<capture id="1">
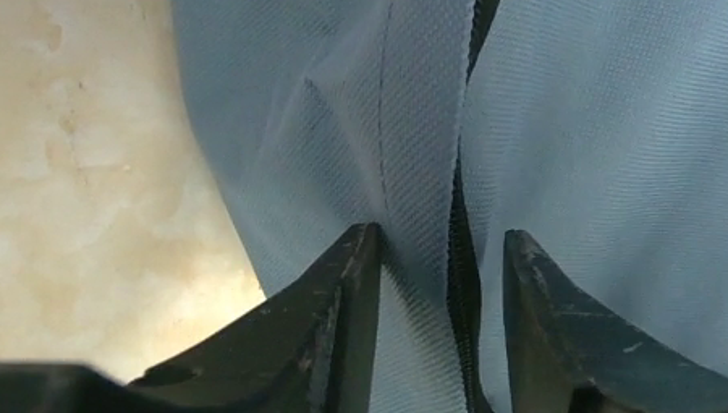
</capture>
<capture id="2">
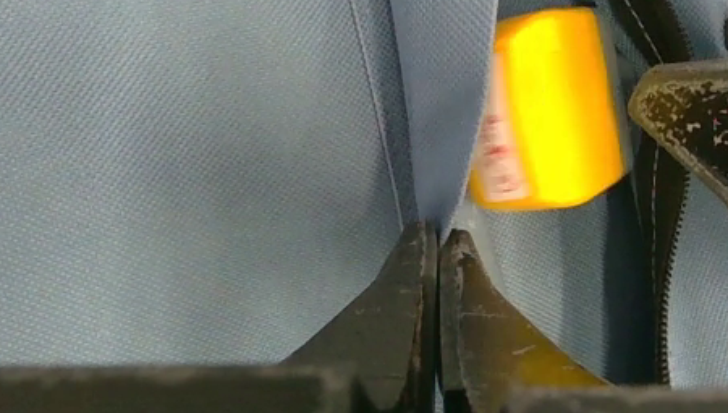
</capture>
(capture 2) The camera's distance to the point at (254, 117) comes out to 15.6 cm.
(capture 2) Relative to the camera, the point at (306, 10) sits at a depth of 15.7 cm.
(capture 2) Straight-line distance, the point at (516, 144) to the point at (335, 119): 4.3 cm.
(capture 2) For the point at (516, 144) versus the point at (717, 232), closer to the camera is the point at (516, 144).
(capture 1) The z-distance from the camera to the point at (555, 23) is 16.7 cm.
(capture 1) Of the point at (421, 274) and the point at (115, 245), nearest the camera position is the point at (421, 274).
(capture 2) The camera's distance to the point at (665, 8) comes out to 16.3 cm.
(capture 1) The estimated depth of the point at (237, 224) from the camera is 20.8 cm.
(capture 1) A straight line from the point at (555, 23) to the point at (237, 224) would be 10.6 cm long.
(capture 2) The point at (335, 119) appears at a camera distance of 16.2 cm.
